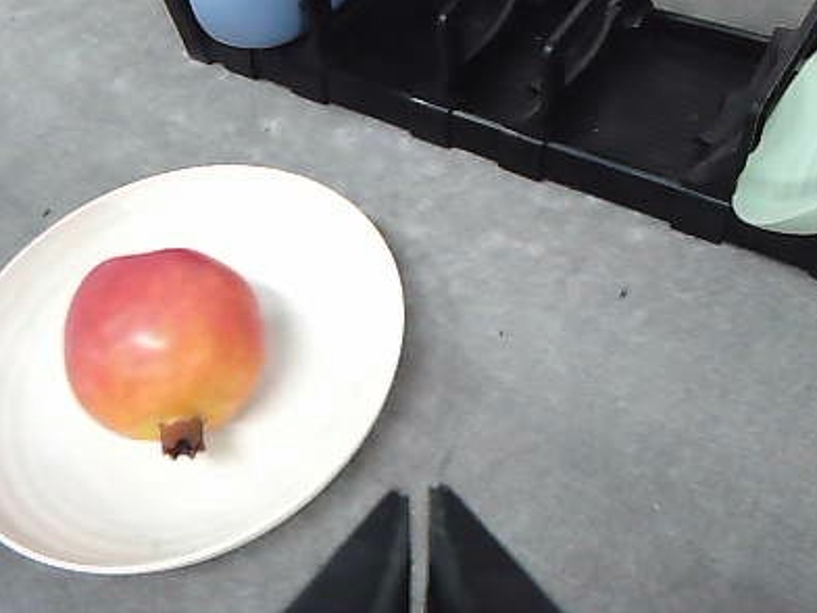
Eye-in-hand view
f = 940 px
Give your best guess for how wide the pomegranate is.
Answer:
Roughly 7.6 centimetres.
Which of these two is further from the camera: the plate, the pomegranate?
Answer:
The plate.
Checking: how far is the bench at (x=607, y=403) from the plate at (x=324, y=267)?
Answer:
Roughly 14.2 centimetres.
